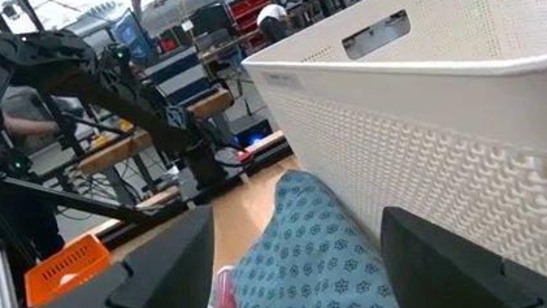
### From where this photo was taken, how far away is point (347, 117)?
8.3 inches

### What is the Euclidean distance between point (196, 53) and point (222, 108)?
12.3 inches

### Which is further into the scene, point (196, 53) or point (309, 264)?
Point (196, 53)

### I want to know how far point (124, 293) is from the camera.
2.5 inches

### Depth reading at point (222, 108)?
80.1 inches

